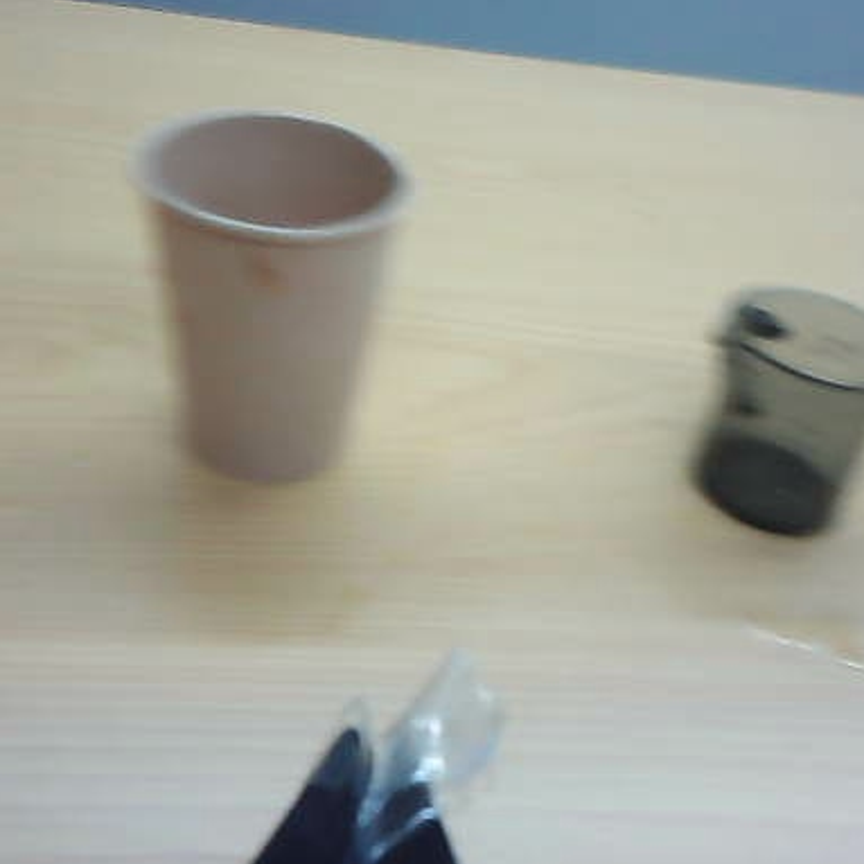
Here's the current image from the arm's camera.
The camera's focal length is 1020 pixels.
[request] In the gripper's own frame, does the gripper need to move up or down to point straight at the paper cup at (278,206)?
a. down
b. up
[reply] a. down
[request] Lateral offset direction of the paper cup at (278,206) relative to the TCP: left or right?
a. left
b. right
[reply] a. left
